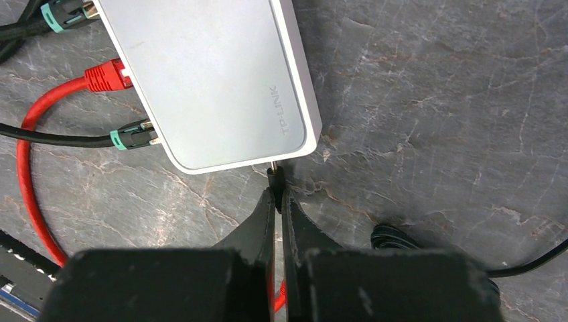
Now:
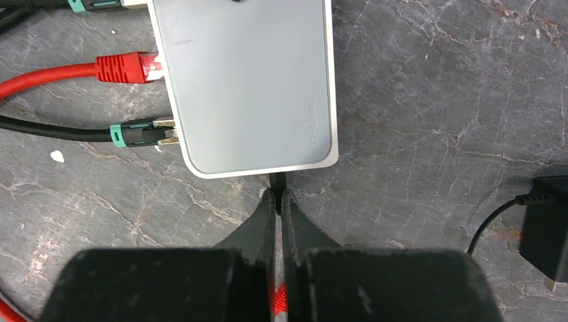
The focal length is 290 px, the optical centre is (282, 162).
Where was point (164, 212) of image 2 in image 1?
[227, 183]
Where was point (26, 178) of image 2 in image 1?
[109, 157]
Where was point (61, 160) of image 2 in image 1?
hidden
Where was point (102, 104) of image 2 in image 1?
hidden
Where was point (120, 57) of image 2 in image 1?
moved
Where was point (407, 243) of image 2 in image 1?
[525, 210]
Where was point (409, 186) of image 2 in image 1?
[525, 134]
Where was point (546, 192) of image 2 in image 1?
out of view
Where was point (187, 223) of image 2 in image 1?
[250, 194]
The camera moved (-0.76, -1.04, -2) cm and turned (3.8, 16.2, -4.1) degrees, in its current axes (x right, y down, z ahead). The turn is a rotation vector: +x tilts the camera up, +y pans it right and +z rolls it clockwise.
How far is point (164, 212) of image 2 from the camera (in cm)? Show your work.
In image 1: (227, 183)
Lens distortion: small
With the camera's turn undone = (227, 183) rotated by (-3.8, -16.2, 4.1) degrees = (132, 198)
Shift in x = 132 - 164 = -32 px
Pixels from centre = 132 - 282 = -150 px
Depth = (focal length · move right - pixels from centre · move ahead) / shift = (290 · (-0.76) - (-150) · (-2)) / (-32) = (-220.4 - 300) / (-32) = -520.4 / (-32) = 16.3 cm
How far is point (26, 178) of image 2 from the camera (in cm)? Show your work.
In image 1: (109, 157)
Lens distortion: small
With the camera's turn undone = (109, 157) rotated by (-3.8, -16.2, 4.1) degrees = (-29, 159)
Shift in x = -29 - 26 = -55 px
Pixels from centre = -29 - 282 = -311 px
Depth = (focal length · move right - pixels from centre · move ahead) / shift = (290 · (-0.76) - (-311) · (-2)) / (-55) = (-220.4 - 622) / (-55) = -842.4 / (-55) = 15.3 cm
